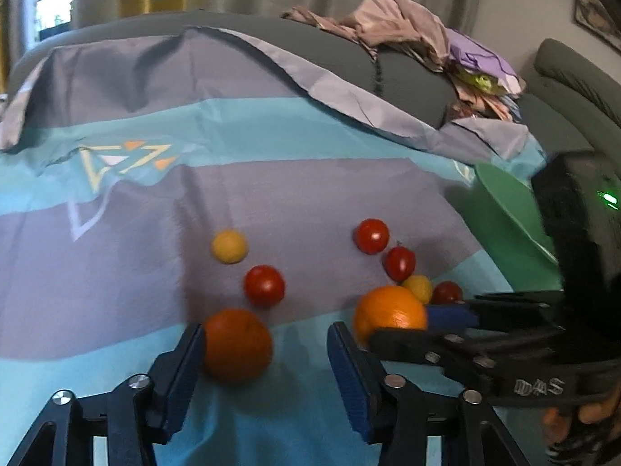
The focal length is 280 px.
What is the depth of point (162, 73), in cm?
35.7
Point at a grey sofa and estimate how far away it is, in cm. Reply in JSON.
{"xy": [406, 82], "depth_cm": 49.0}
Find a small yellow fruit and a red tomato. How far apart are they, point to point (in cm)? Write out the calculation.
Small yellow fruit: pixel (229, 245), depth ≈ 19.9 cm
Red tomato: pixel (265, 285), depth ≈ 17.9 cm
Difference across the image ≈ 3.7 cm
Depth difference = 19.9 - 17.9 = 2.0 cm
Distance = sqrt(difference across the image^2 + depth difference^2) = sqrt(3.7^2 + 2.0^2) = 4.2 cm
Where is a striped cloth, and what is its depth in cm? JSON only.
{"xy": [45, 290], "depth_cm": 16.1}
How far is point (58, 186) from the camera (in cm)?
23.8
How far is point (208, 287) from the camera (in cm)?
18.1
